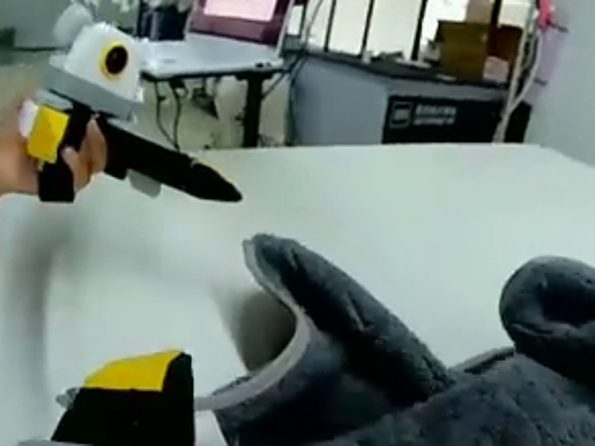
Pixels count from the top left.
Q: Give me the direct distance from the point at x=522, y=135 to the table located at x=422, y=200.
A: 2.38 m
Q: Range to the towel located at x=441, y=444?
A: 0.14 m
Q: Between the point at x=585, y=51 and the table located at x=422, y=200, which is at greater depth?
A: the point at x=585, y=51
Q: Please determine how far apart the towel located at x=441, y=444 and the point at x=512, y=249 are.
A: 0.36 m
Q: In terms of depth, which comes first from the camera: the point at x=569, y=165 or the point at x=396, y=304?
A: the point at x=396, y=304
Q: Between the point at x=512, y=249 and the point at x=528, y=296, what's closest to the camera?
A: the point at x=528, y=296
Q: Give me the range from the camera to the point at x=206, y=194.
A: 0.33 m
Q: Let me check the distance from the point at x=585, y=51 to the point at x=396, y=304.
A: 2.52 m
